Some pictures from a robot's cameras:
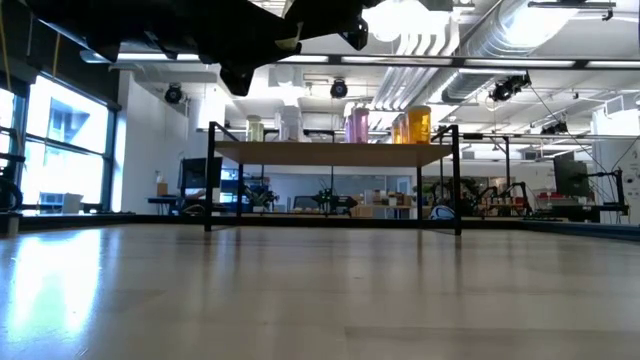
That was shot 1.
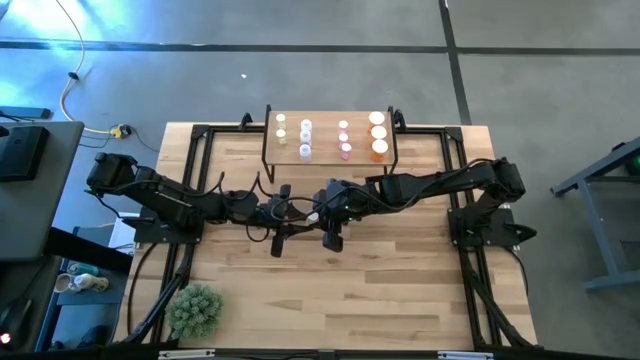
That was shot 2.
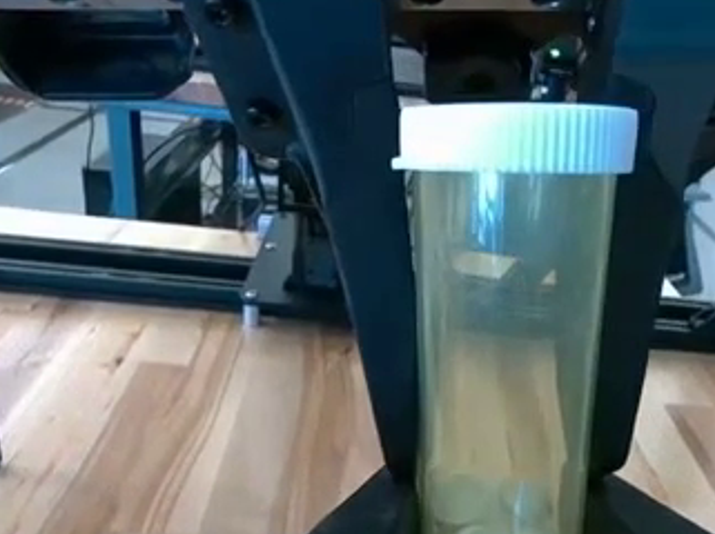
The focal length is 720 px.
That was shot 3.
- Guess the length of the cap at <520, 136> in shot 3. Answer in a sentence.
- That's around 1.0 in.
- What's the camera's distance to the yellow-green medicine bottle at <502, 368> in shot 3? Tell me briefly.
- Depth: 3.3 in.
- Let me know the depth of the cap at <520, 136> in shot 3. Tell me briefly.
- Maybe 3.0 in.
